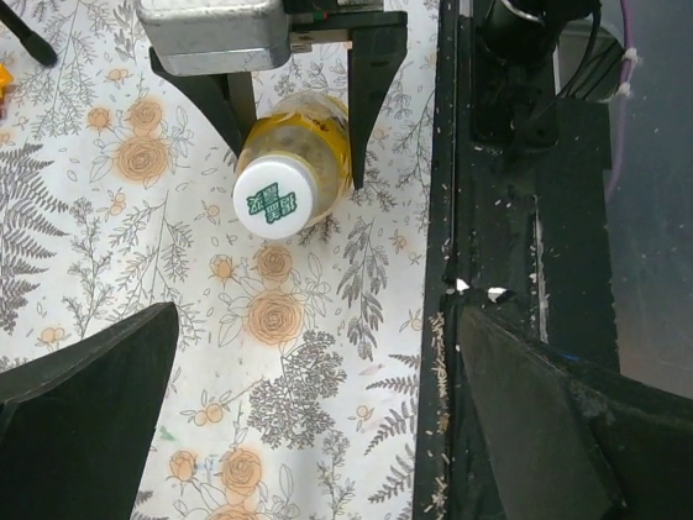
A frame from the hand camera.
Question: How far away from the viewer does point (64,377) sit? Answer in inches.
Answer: 3.4 inches.

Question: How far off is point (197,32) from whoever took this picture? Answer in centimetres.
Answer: 13.6 centimetres.

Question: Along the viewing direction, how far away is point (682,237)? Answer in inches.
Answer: 15.3 inches.

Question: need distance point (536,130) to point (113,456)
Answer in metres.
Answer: 0.394 metres.

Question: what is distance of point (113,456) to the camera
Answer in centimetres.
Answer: 10.4 centimetres.

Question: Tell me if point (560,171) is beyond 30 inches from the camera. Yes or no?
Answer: No.

